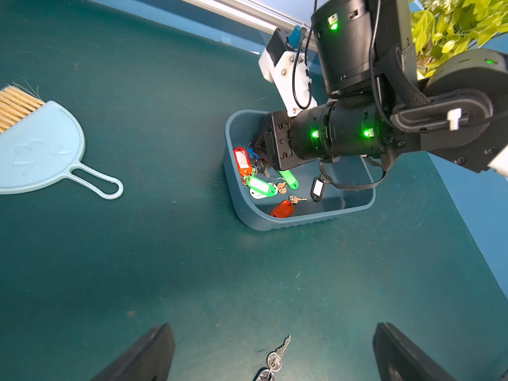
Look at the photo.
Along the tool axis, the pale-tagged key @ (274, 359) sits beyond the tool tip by 8.2 cm.
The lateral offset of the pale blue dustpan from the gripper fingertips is 25.2 cm left.
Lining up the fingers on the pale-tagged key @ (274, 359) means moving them 0.1 cm right and 17.6 cm down.
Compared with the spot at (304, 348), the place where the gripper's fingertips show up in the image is higher.
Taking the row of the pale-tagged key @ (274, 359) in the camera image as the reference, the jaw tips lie above it.
